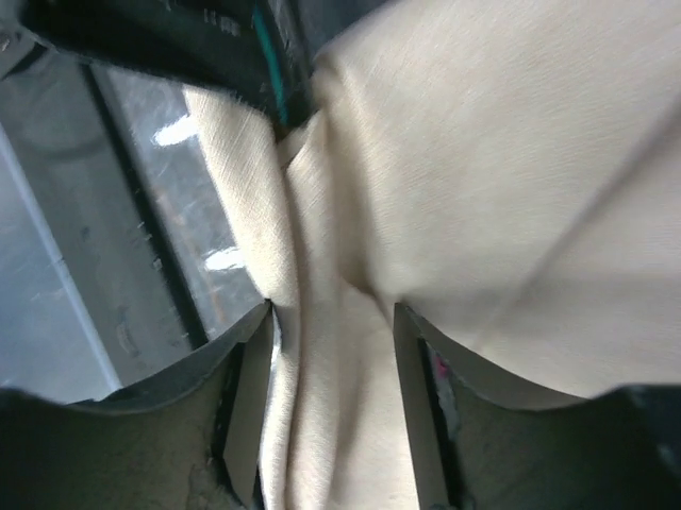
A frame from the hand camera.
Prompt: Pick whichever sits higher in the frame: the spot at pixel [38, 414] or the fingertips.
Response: the fingertips

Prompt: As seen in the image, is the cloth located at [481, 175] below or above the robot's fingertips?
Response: above

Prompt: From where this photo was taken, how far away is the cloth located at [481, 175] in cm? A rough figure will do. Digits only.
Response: 13

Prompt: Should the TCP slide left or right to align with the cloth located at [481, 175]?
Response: right

